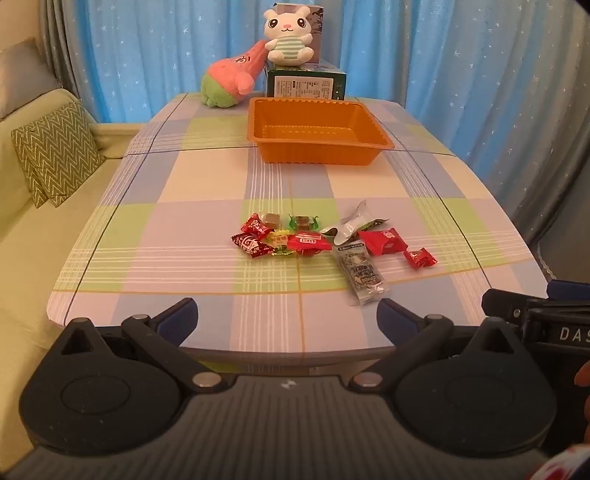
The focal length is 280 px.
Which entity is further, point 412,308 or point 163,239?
point 163,239

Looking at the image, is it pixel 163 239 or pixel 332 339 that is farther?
pixel 163 239

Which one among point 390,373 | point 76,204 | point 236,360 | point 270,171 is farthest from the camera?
point 76,204

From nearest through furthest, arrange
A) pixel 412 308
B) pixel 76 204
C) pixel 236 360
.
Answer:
pixel 236 360 < pixel 412 308 < pixel 76 204

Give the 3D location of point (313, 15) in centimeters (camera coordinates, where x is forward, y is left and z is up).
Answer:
(59.7, -7.4, 61.7)

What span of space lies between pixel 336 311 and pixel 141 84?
133.5 cm

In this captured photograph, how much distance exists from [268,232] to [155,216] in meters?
0.185

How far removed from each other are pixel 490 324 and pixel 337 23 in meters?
0.968

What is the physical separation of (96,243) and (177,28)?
981 millimetres

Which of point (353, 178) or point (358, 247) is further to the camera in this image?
point (353, 178)

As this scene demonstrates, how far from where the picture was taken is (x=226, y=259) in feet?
1.144

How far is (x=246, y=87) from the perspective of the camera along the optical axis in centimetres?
64.5

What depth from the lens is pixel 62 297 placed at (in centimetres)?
27.6

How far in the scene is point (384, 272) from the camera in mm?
345

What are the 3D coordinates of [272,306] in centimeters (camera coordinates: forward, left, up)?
(30.5, 1.7, -8.3)

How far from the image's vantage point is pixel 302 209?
42.6 cm

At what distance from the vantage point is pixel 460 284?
1.090ft

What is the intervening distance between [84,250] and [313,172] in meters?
0.417

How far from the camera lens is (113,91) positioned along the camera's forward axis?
1.069 m

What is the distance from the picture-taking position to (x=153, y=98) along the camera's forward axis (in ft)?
3.611

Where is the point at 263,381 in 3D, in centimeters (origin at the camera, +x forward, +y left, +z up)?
(5.9, 0.6, -3.6)

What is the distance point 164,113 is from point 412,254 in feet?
2.418

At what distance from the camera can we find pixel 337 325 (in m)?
0.291
